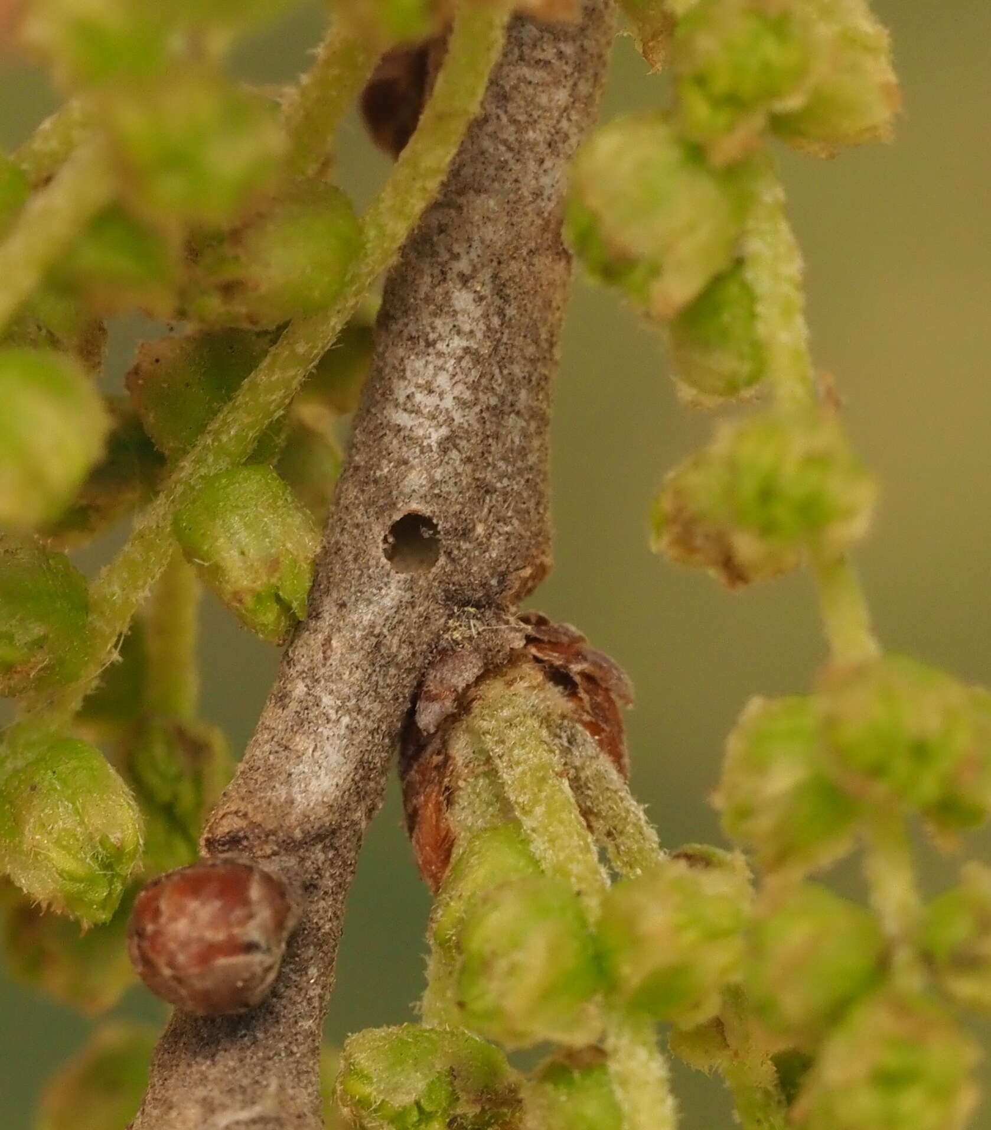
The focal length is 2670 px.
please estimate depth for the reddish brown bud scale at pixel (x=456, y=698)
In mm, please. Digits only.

53

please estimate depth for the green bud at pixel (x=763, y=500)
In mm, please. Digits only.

44

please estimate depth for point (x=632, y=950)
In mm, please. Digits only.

46

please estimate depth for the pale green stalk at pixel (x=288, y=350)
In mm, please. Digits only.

52

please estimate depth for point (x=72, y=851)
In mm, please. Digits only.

51

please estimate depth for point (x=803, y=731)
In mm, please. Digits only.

44

